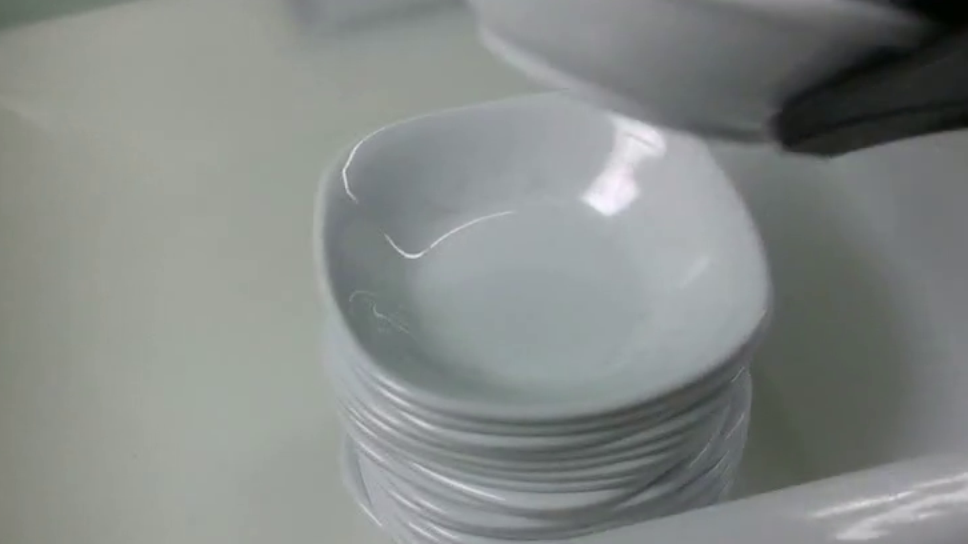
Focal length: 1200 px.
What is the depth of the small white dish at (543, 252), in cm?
34.8
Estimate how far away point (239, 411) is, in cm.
49.5
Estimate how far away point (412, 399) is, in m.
0.330
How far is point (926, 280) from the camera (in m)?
0.356
